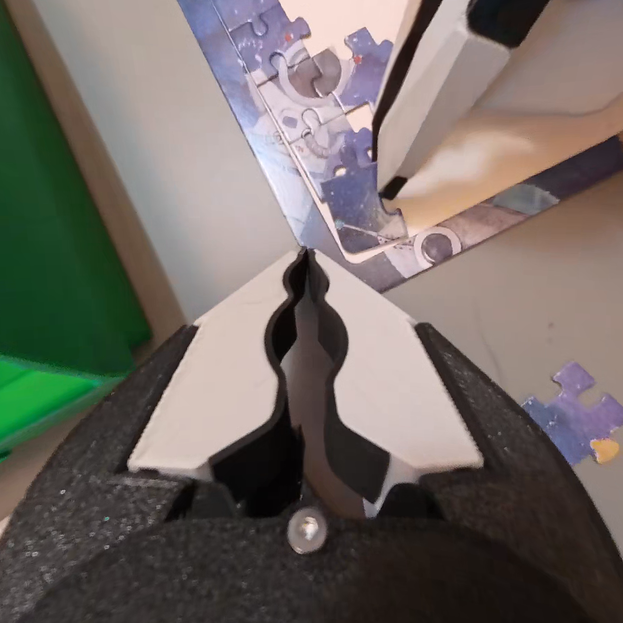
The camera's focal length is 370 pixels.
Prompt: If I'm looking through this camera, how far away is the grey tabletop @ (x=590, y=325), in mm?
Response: Somewhere near 143 mm.

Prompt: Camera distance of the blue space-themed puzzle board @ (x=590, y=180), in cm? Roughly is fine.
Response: Depth: 14 cm.

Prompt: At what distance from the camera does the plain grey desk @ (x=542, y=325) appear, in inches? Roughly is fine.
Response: Its depth is about 6 in.

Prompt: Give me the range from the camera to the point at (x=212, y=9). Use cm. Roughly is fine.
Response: The camera is 17 cm from the point at (x=212, y=9).

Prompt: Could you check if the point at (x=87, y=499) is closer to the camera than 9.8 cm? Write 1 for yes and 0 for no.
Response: 1

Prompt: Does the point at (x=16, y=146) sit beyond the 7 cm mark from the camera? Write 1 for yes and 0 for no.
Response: 1

